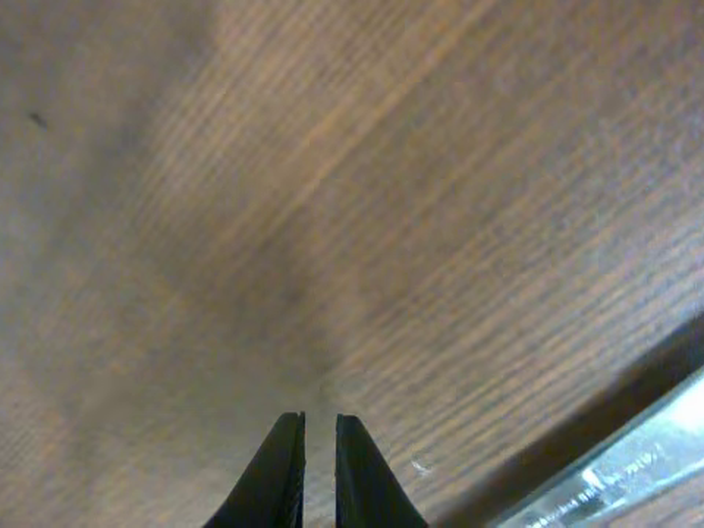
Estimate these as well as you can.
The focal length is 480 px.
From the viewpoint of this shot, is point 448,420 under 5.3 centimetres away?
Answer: No
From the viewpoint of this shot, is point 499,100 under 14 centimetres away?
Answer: Yes
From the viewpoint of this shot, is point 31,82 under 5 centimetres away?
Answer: No
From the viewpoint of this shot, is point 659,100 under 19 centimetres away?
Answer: Yes
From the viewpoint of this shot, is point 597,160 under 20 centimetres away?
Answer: Yes
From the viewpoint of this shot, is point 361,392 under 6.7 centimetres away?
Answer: No
